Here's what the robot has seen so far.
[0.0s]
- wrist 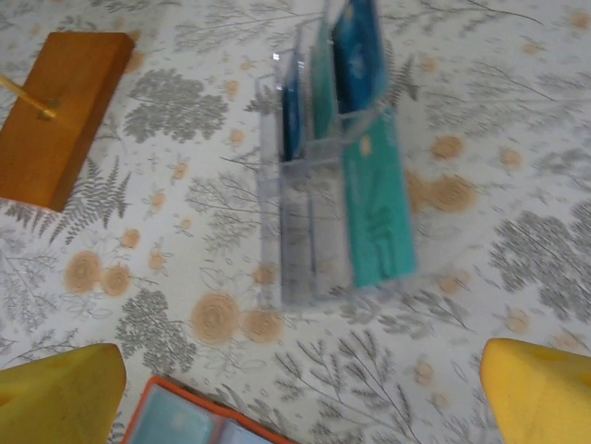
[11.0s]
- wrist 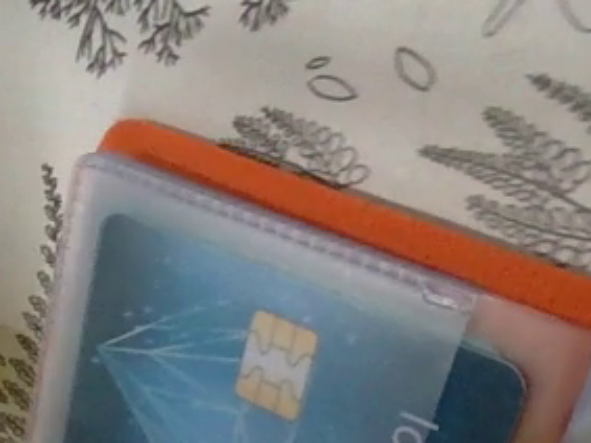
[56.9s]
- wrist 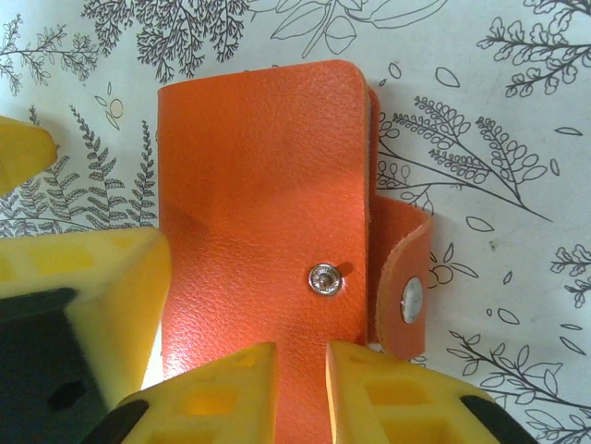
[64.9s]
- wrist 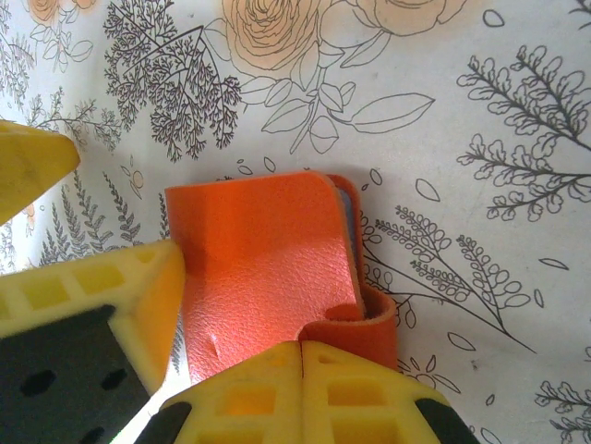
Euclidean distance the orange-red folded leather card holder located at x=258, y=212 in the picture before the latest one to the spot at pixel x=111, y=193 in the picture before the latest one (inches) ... 3.3
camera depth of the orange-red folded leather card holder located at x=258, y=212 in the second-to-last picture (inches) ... 3.7
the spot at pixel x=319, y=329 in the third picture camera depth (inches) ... 3.6
